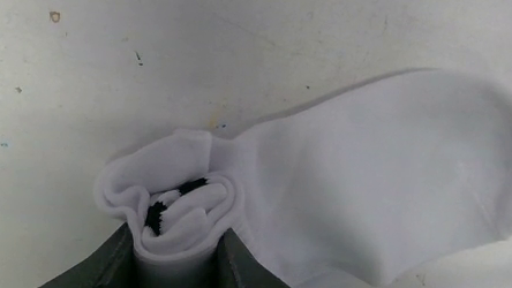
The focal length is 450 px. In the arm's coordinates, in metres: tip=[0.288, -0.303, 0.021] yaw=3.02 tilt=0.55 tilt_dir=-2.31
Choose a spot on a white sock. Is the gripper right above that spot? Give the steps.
White sock: at (412, 168)
Where the gripper would land: (178, 233)
Gap right in the picture: about 0.104 m
Gap up in the picture: about 0.006 m
Picture right, in the arm's axes = (cos(yaw), sin(yaw)) = (cos(3.02), sin(3.02)) = (-0.993, 0.121)
Picture up, in the arm's axes = (-sin(yaw), cos(yaw)) = (-0.121, -0.993)
Move = gap right * picture right + gap up * picture up = 0.104 * (-0.993, 0.121) + 0.006 * (-0.121, -0.993) = (-0.104, 0.007) m
Target = tip + move = (0.288, -0.303) + (-0.104, 0.007) = (0.184, -0.296) m
Distance to move = sqrt((-0.104)^2 + 0.007^2) = 0.104 m
Lined up (within 0.02 m)? 0.104 >= 0.02, so no
